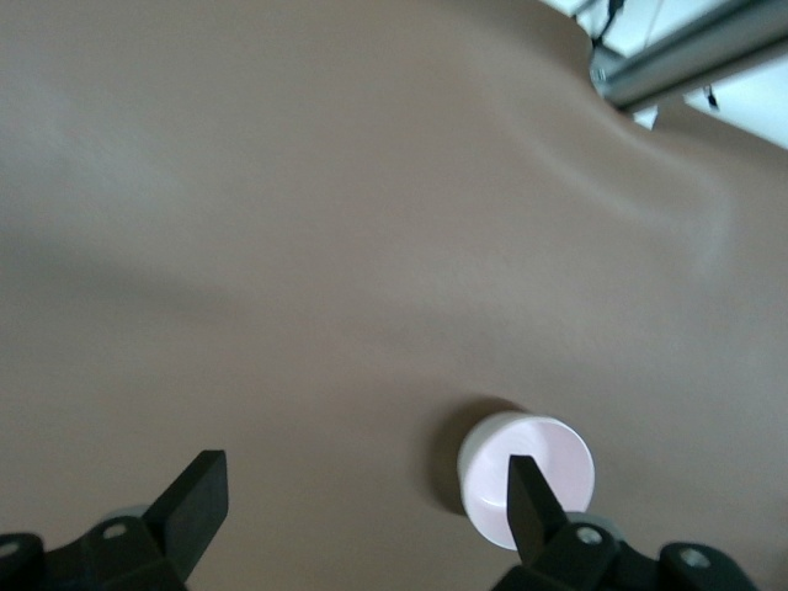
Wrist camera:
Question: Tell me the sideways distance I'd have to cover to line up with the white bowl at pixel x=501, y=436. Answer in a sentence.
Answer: Taken left-right from the claw, the white bowl at pixel x=501, y=436 is located 102 mm right.

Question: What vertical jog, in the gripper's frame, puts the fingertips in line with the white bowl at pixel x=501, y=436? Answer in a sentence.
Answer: The up/down move of the end effector in its own frame that lines it up with the white bowl at pixel x=501, y=436 is 80 mm down.

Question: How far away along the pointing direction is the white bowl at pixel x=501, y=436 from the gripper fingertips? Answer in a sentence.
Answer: Ignoring sideways offset, the white bowl at pixel x=501, y=436 is ahead of the fingertips along the gripper's pointing direction by 252 mm.

